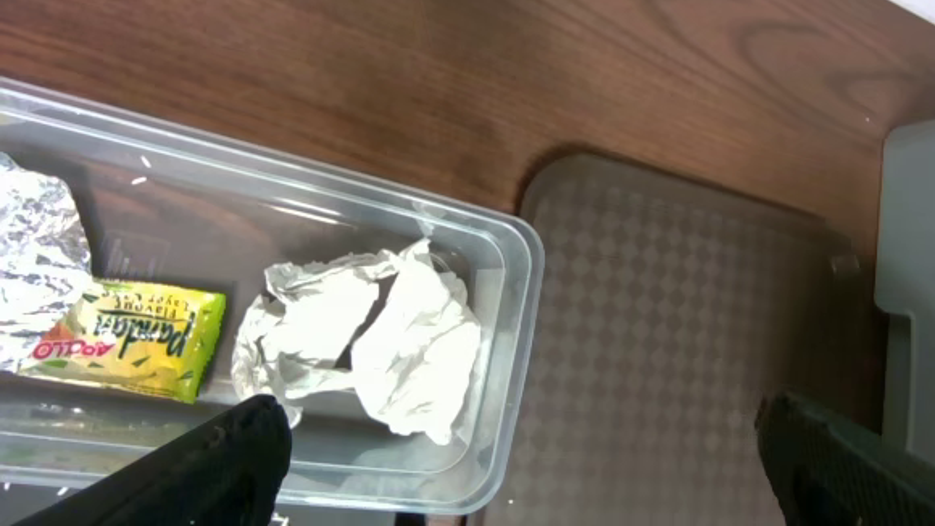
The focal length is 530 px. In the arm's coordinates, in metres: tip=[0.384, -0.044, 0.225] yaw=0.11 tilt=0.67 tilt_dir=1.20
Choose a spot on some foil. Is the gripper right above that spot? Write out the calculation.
Foil: pixel (44, 246)
Going straight down, the gripper lands at: (387, 342)
Gap right in the picture ≈ -0.162 m
Gap up in the picture ≈ 0.047 m
Picture right, in the arm's axes = (cos(yaw), sin(yaw)) = (cos(0.11), sin(0.11)) = (0.994, 0.110)
Picture up, in the arm's axes = (-sin(yaw), cos(yaw)) = (-0.110, 0.994)
Move = gap right × picture right + gap up × picture up = -0.162 × (0.994, 0.110) + 0.047 × (-0.110, 0.994) = (-0.166, 0.029) m
New position = tip + move = (0.384, -0.044) + (-0.166, 0.029) = (0.218, -0.015) m
Length of the move = √((-0.166)² + 0.029²) = 0.169 m
Lined up (within 0.02 m)? 0.169 ≥ 0.02, so no
